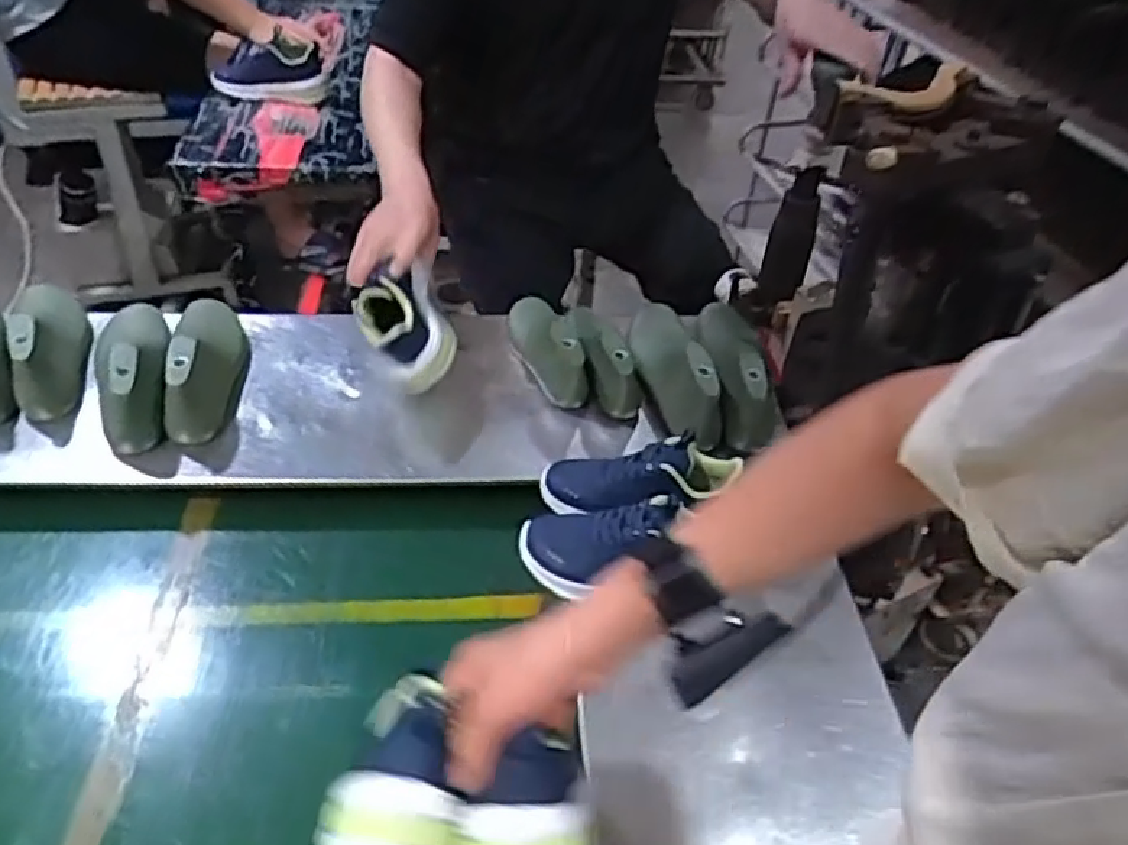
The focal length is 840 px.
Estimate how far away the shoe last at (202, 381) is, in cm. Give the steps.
Edge pixels: (218, 300), (182, 445)
True size: about 16.5 cm
Size in pixels = sqrt((218 - 182)^2 + (445 - 300)^2) = 149 px
Depth = focal length * true size / size in pixels = 840 * 16.5 / 149 = 93.0 cm
